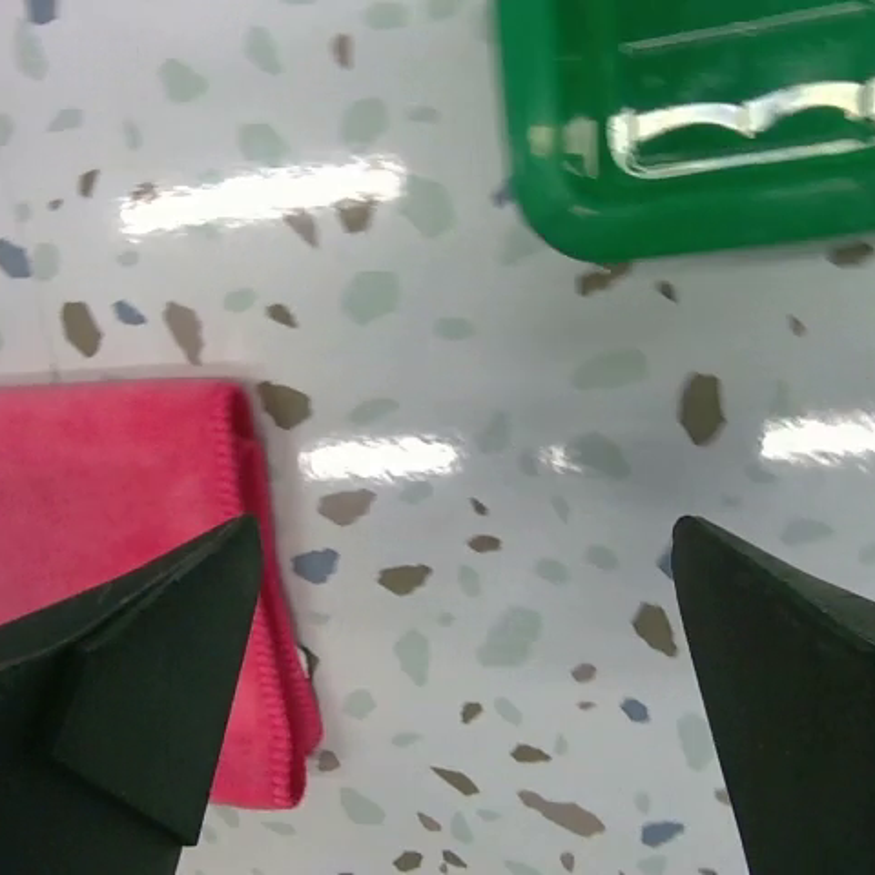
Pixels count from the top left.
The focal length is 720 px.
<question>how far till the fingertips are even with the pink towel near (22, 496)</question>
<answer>0.063 m.</answer>
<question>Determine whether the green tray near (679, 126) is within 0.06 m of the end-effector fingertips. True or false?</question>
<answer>False.</answer>
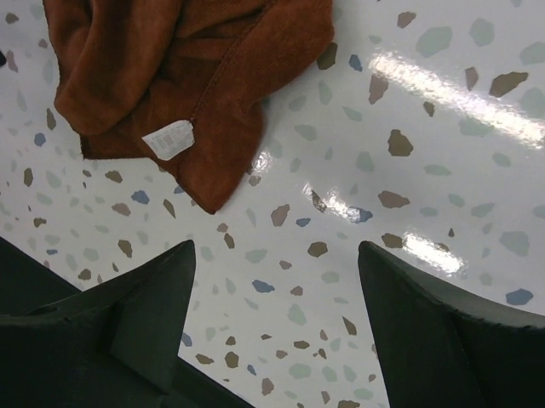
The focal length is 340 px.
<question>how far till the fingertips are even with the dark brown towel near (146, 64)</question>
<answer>0.127 m.</answer>
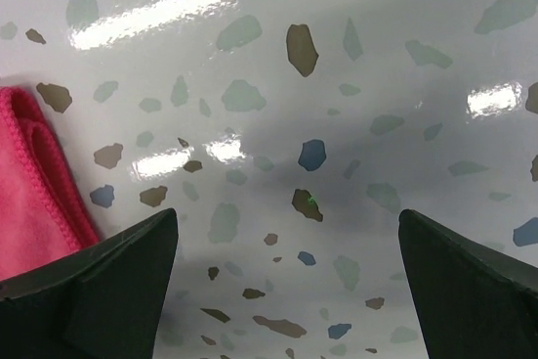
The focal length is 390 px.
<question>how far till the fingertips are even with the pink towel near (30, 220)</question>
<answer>0.030 m.</answer>
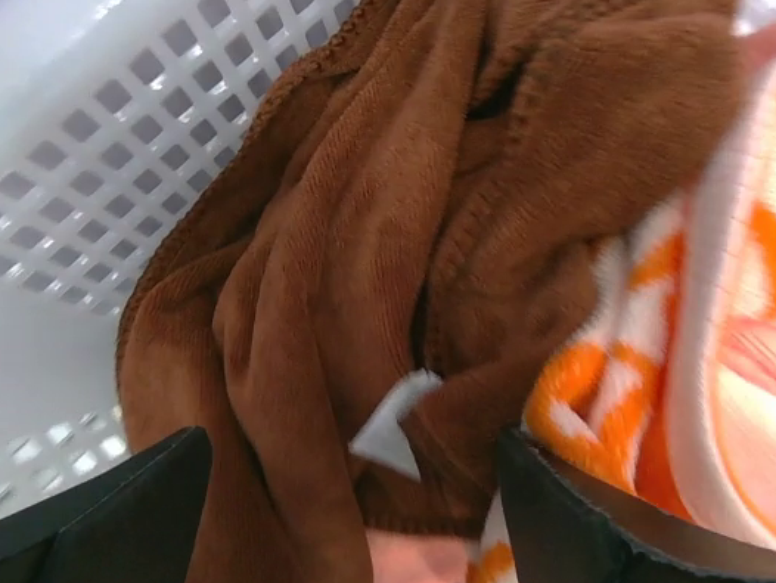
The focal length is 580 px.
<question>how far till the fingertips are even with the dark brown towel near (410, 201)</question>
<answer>0.035 m.</answer>
